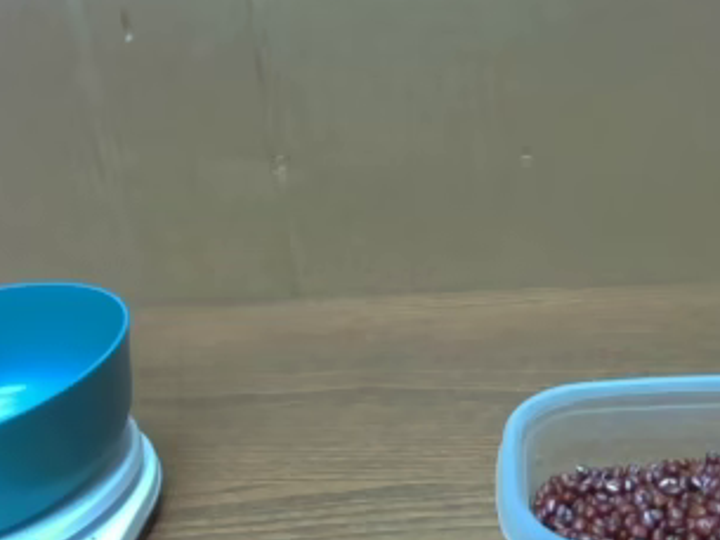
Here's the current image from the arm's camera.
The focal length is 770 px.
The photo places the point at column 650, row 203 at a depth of 57.4 cm.
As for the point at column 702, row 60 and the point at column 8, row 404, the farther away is the point at column 702, row 60.
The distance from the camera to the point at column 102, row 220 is 66.4 cm.
